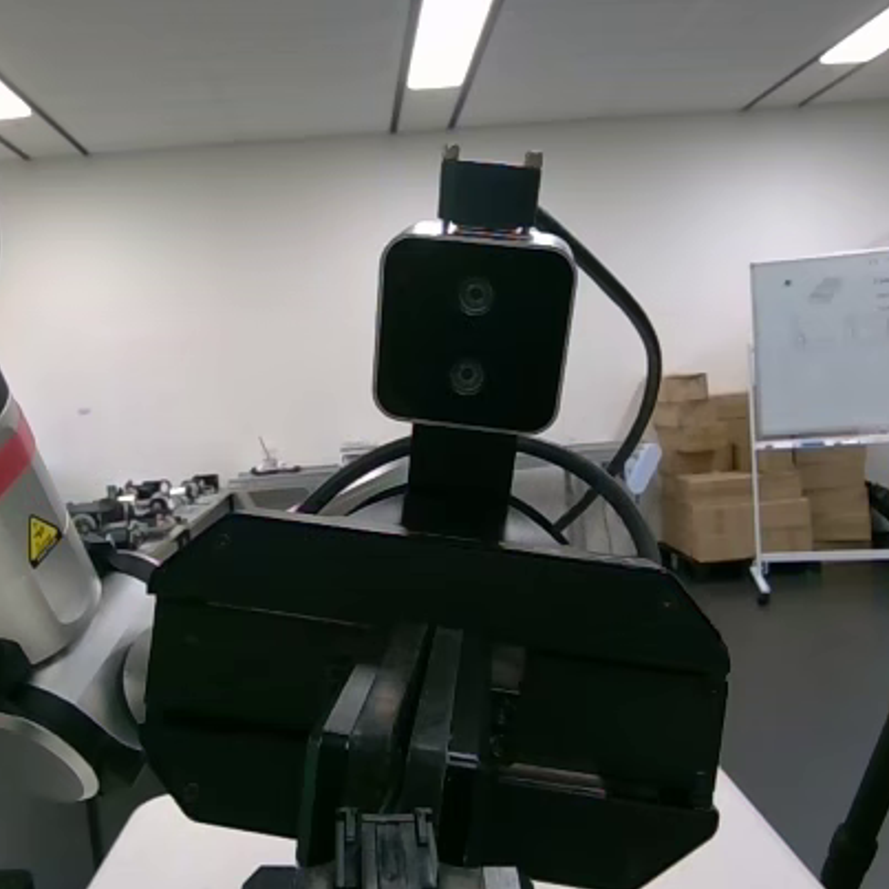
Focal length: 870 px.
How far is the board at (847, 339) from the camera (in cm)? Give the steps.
Actual span ≈ 83.0 cm
Endpoints: (843, 253), (852, 432)
Apparent span = √((852 − 843)² + (432 − 253)²) = 179 px
Distance = focal length × actual span / apparent span = 870 × 83.0 / 179 = 403.4 cm
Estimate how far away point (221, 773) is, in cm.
17.8
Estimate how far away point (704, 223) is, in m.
4.91
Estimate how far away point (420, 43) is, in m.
3.91
